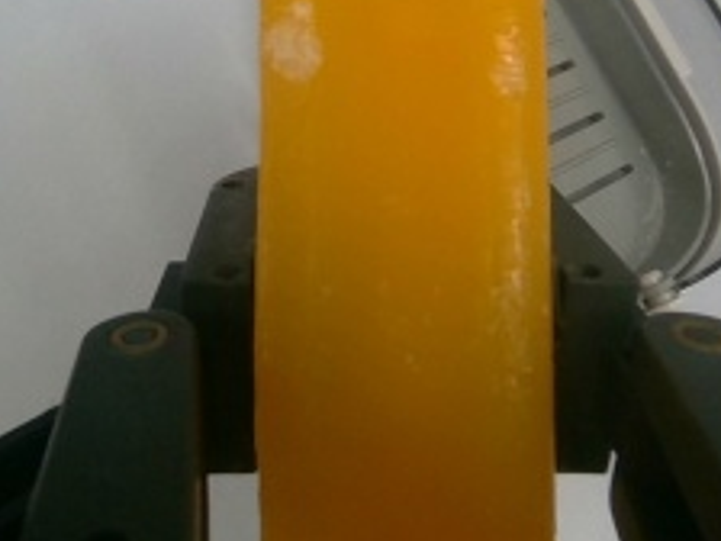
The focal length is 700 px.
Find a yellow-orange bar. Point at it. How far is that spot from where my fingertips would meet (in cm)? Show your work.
Where the fingertips would meet: at (372, 223), depth ≈ 11.2 cm
Yellow-orange bar: at (407, 462), depth ≈ 6.9 cm
Ahead = object depth - fingertip depth = 6.9 - 11.2 = -4.3 cm
Right of the fingertips ≈ 0.0 cm
Down from the fingertips ≈ 2.1 cm
Distance = √(ahead² + right² + down²) = √((-4.3)² + 0.0² + 2.1²) = 4.8 cm
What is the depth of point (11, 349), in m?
0.20
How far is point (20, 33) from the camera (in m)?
0.21
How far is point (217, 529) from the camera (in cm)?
19.4
